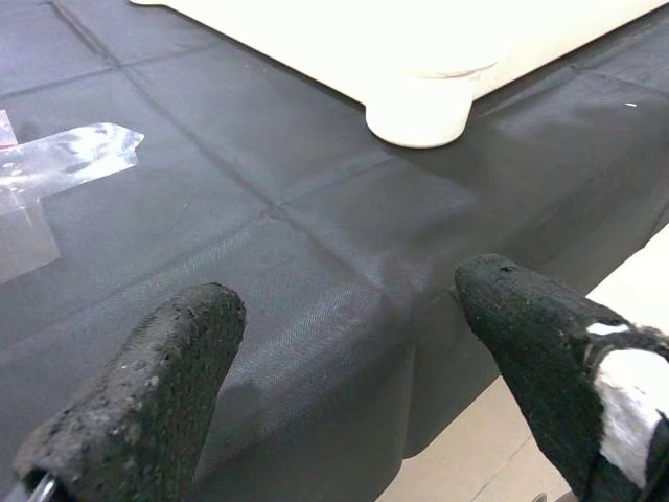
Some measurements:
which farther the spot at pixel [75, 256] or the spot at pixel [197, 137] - the spot at pixel [197, 137]
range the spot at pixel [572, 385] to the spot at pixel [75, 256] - 7.2 inches
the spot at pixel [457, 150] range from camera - 8.7 inches
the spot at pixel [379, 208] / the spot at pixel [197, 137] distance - 4.6 inches
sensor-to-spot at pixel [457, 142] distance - 8.8 inches
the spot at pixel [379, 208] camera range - 7.5 inches
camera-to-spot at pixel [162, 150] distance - 8.8 inches
